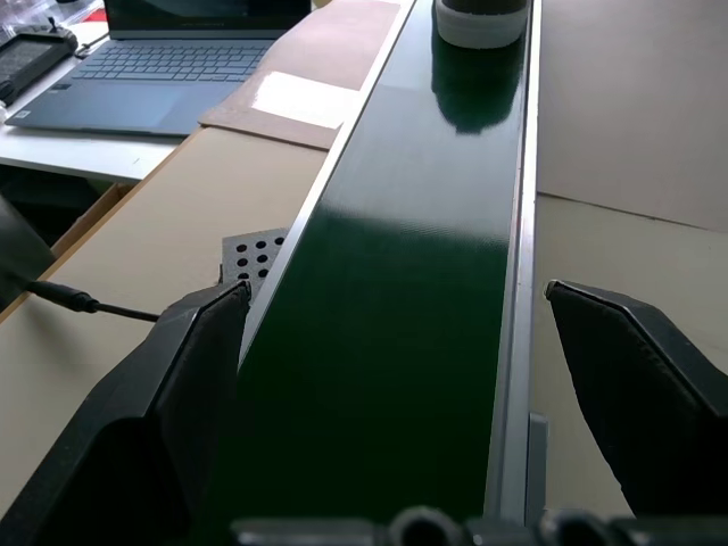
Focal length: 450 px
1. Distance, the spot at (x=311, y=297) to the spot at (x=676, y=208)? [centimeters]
about 25.0 cm
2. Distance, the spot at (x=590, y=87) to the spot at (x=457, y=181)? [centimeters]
about 27.3 cm
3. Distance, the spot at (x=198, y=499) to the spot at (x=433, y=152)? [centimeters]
about 16.0 cm
